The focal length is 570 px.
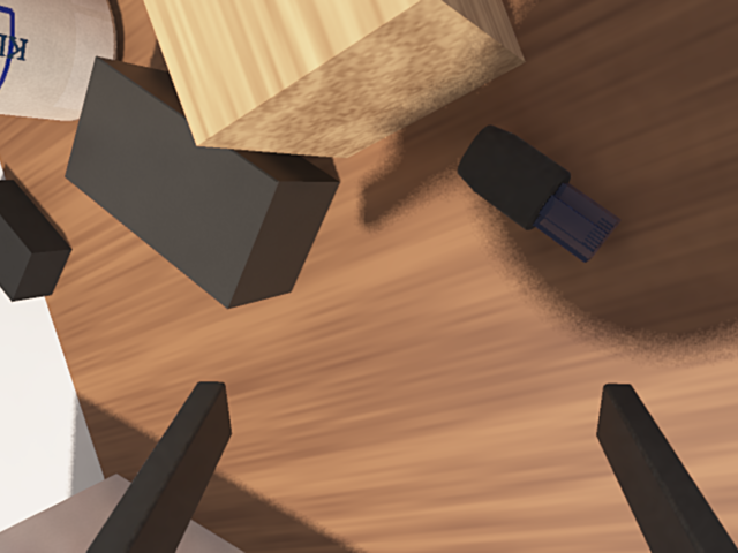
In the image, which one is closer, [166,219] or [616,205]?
[616,205]

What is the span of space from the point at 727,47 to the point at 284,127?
9.4cm

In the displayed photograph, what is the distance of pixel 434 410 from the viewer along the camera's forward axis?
162 millimetres

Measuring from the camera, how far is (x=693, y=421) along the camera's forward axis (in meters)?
0.127

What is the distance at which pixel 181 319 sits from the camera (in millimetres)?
208

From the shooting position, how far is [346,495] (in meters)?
0.182

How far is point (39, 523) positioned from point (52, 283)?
89mm

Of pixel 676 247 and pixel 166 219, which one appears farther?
pixel 166 219

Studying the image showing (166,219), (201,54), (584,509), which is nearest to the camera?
(201,54)

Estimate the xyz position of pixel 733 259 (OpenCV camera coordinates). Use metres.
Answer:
(0.079, -0.004, 0.119)

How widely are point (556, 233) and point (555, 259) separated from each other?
1.3 cm

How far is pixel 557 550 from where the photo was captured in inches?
5.85

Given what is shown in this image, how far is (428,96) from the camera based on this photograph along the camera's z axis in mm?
136

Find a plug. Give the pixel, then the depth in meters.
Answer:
[534, 191], 0.126 meters

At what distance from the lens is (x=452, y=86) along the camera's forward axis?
135 millimetres

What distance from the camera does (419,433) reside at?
16.5cm

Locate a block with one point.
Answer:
(195, 191)

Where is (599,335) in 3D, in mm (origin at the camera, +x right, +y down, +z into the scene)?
(56, 14, 136)

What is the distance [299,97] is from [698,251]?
0.092m
